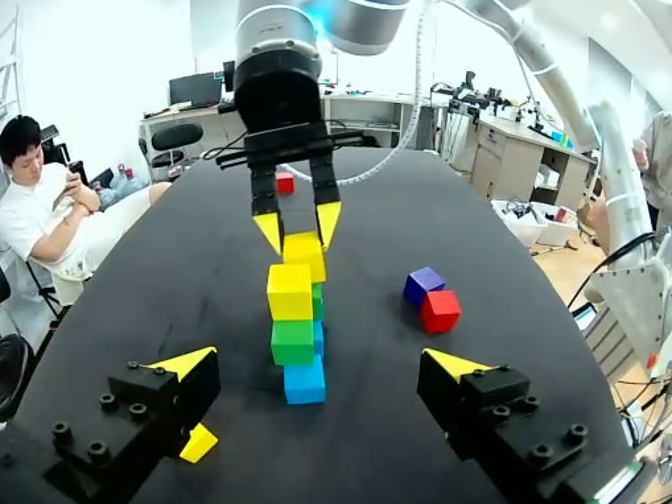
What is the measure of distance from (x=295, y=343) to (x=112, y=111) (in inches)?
110.79

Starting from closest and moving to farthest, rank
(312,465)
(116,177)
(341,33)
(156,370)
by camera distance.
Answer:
(156,370)
(312,465)
(341,33)
(116,177)

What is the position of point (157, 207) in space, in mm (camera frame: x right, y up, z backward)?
(-352, 89, -465)

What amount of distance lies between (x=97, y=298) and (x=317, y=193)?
0.325 m

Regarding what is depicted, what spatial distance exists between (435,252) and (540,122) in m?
3.098

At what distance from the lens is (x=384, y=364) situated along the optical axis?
0.775ft

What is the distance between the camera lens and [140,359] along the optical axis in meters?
0.213

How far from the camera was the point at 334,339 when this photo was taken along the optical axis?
25.8cm

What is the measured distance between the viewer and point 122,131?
184.7cm

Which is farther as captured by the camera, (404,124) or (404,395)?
(404,124)

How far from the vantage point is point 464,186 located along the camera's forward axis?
57.0cm

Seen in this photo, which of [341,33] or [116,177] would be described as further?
[116,177]

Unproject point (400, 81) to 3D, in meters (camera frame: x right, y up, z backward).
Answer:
(0.728, 1.843, -2.547)

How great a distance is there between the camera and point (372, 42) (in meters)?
0.271

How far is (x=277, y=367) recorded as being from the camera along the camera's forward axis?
0.753ft

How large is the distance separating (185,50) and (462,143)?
3.301m

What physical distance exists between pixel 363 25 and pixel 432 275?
0.298 meters

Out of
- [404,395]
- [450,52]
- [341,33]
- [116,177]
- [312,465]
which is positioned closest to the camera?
[312,465]

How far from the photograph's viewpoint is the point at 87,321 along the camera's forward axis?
0.235 metres

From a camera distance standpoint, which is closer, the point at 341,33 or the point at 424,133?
the point at 341,33

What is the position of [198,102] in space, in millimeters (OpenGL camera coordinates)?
(-1464, 1638, -2433)

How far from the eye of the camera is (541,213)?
1795 mm

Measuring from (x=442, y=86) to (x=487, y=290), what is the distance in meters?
2.547
